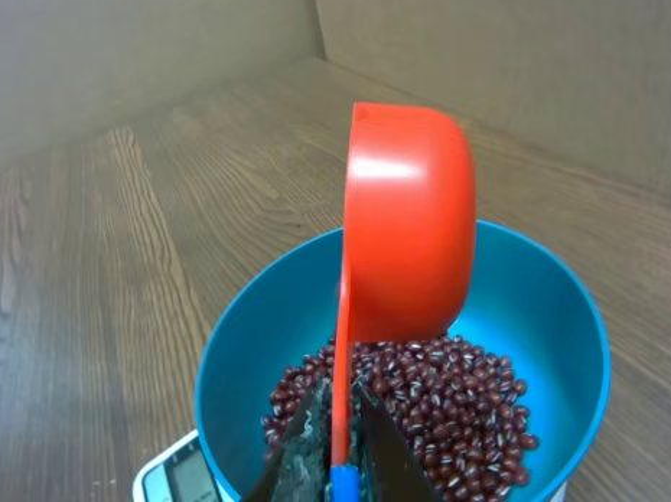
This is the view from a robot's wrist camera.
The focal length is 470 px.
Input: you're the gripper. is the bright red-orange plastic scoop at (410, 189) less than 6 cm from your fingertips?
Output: Yes.
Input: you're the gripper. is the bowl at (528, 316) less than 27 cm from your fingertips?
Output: Yes.
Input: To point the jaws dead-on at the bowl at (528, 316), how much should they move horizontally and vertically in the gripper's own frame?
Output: 8.7 cm to the right and 6.1 cm down.
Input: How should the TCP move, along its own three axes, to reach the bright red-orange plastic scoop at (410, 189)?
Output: 1.1 cm to the right, 4.1 cm up and 1.7 cm forward.
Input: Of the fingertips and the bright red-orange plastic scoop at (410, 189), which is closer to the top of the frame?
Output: The bright red-orange plastic scoop at (410, 189).
